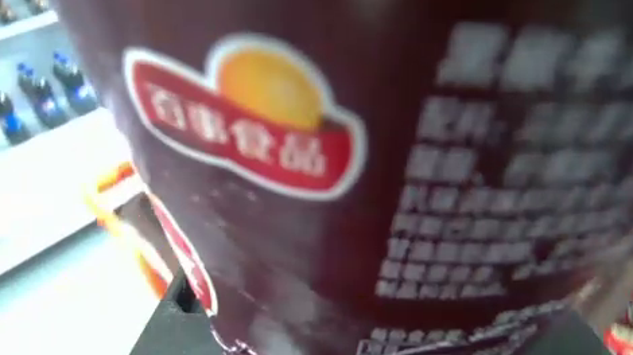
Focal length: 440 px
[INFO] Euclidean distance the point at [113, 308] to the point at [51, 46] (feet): 3
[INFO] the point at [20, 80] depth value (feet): 4
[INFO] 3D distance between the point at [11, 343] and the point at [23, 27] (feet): 3
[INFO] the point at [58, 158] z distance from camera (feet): 4
